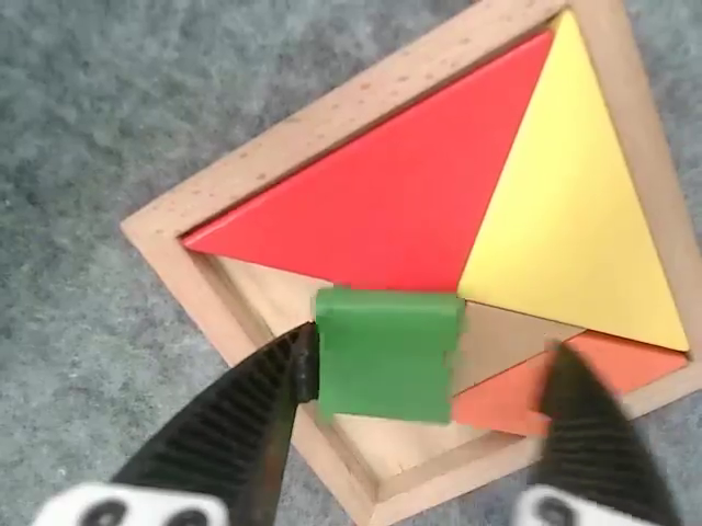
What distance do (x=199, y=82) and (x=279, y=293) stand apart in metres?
0.05

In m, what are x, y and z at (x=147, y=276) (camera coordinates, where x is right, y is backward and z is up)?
(-0.051, -0.129, -0.005)

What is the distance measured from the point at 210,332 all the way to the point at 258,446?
48 mm

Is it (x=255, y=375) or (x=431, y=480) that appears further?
(x=431, y=480)

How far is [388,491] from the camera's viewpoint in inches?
6.12

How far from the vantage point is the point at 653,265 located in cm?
12.5

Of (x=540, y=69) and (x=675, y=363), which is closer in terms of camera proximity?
(x=540, y=69)

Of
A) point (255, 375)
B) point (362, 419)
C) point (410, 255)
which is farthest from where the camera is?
point (362, 419)

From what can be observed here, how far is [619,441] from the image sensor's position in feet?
0.29

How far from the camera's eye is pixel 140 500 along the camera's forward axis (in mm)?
71

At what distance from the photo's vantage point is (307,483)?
0.16m

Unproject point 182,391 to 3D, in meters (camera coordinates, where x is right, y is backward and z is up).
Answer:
(-0.046, -0.142, -0.038)

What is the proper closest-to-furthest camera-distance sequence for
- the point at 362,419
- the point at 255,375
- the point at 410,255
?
the point at 255,375
the point at 410,255
the point at 362,419

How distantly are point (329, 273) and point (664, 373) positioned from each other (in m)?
0.10

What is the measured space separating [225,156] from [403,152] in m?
0.04

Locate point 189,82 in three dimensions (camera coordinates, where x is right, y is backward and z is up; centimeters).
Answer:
(-3.5, -11.3, 4.0)

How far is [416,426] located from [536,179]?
0.08 metres

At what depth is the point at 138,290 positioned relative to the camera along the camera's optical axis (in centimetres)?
13.0

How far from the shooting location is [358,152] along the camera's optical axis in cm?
11.4

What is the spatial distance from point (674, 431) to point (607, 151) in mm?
99

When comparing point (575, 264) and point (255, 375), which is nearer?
point (255, 375)

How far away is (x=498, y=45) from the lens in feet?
0.35

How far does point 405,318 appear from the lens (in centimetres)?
12.0
